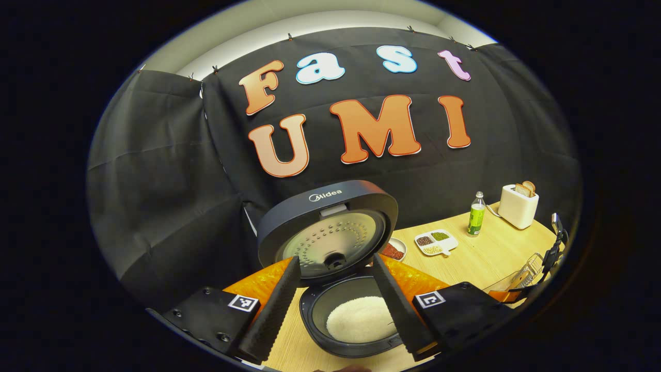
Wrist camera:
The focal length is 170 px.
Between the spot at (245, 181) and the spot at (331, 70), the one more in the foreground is the spot at (331, 70).
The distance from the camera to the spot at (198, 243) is 506 millimetres.
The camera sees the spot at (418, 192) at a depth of 716 millimetres.
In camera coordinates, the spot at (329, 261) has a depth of 279 millimetres.
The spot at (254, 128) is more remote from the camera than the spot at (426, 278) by 687 millimetres.
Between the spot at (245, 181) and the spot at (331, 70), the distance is 844 millimetres.
